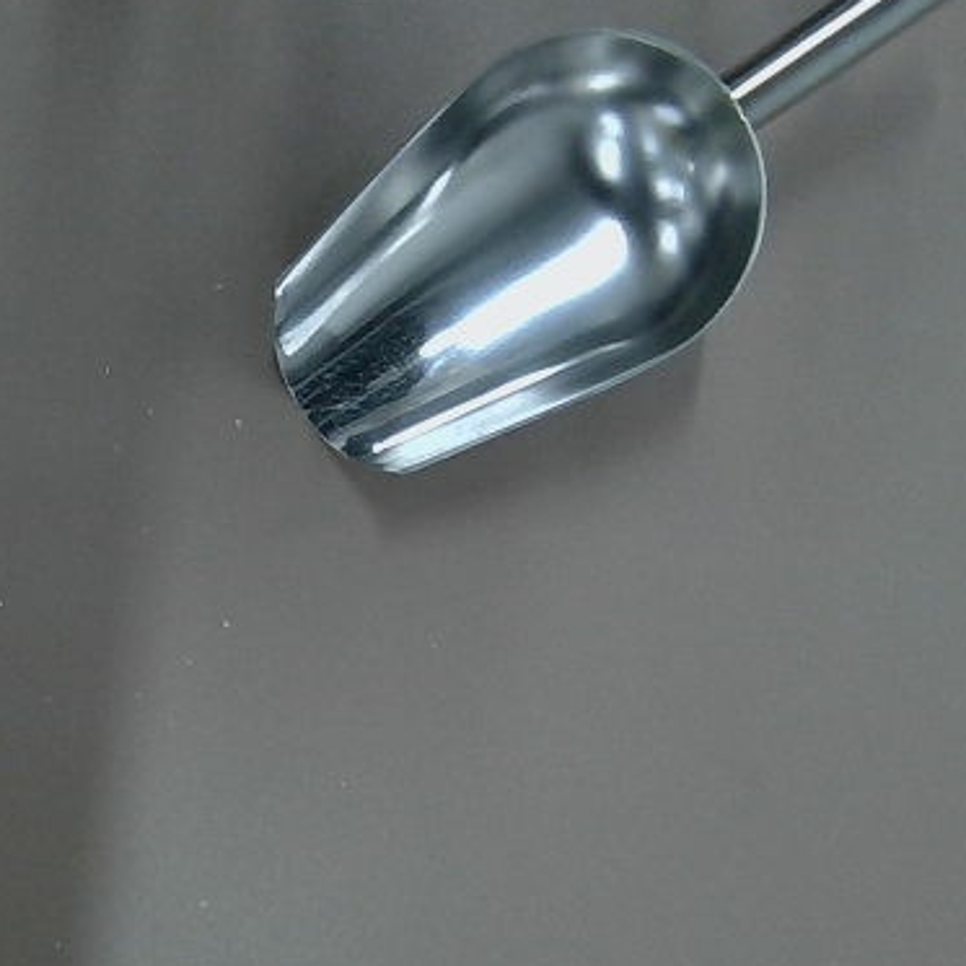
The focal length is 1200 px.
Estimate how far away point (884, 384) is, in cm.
37.8
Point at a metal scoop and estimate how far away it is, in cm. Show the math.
Location: (565, 226)
Endpoints: (541, 43), (752, 253)
Size in the image = √((752 - 541)² + (253 - 43)²) = 298 px
True size ≈ 8.4 cm
Distance = focal length · true size / size in the image = 1200 · 8.4 / 298 = 33.8 cm
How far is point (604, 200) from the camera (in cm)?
35.2
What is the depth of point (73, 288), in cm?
37.3
